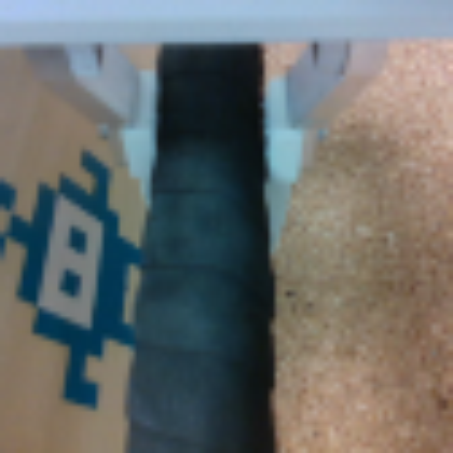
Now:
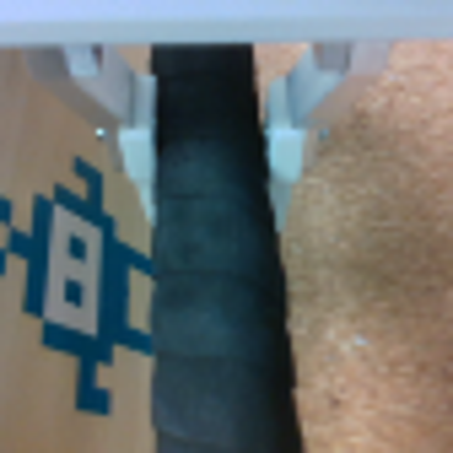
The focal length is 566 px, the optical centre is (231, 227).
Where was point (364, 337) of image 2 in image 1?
out of view
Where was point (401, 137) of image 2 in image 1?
out of view
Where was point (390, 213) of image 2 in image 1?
out of view
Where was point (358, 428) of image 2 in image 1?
out of view
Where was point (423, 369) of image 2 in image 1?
out of view
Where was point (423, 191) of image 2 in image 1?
out of view
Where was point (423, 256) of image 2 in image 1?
out of view
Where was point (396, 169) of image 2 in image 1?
out of view
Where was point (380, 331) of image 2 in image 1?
out of view
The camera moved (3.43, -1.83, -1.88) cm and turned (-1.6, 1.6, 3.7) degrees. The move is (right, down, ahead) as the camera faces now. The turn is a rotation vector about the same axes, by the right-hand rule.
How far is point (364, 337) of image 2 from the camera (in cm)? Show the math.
Same point in image 1: out of view, so can't triangulate
Depth ≈ 24.8 cm
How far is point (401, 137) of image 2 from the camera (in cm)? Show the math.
Same point in image 1: out of view, so can't triangulate
Depth ≈ 27.7 cm
